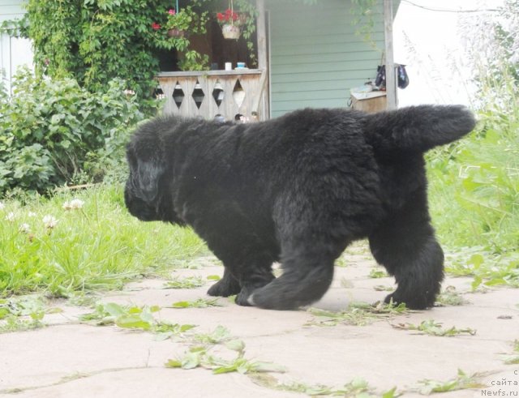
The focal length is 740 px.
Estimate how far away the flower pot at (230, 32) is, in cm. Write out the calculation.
Edge pixels: (221, 31), (240, 31)
Physical size: about 35.3 cm
Apparent size = 240 - 221 = 19 px
Depth = focal length * physical size / apparent size = 740 * 35.3 / 19 = 1374.8 cm
